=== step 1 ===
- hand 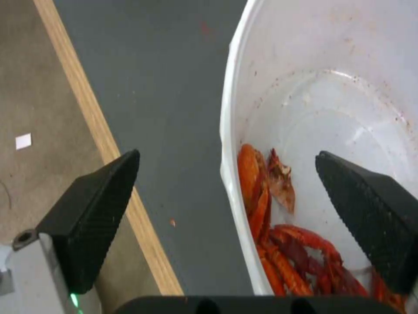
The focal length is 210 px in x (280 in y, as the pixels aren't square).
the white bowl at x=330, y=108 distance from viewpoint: 0.208 m.
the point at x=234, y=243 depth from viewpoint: 0.174 m.
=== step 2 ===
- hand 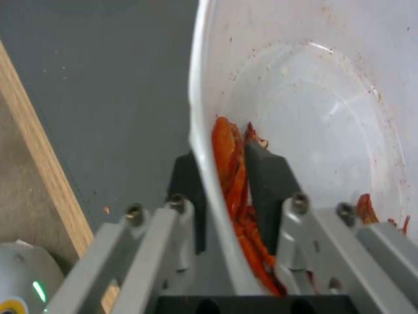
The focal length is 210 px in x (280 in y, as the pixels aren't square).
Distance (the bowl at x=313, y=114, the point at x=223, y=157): 0.094 m.
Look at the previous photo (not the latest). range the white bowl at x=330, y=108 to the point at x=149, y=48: 0.186 m.
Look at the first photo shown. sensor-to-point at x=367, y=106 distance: 0.210 m.
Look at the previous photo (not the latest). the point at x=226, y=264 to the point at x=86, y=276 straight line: 0.116 m.
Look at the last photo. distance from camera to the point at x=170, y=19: 0.199 m.
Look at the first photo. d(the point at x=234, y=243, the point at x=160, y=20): 0.181 m.
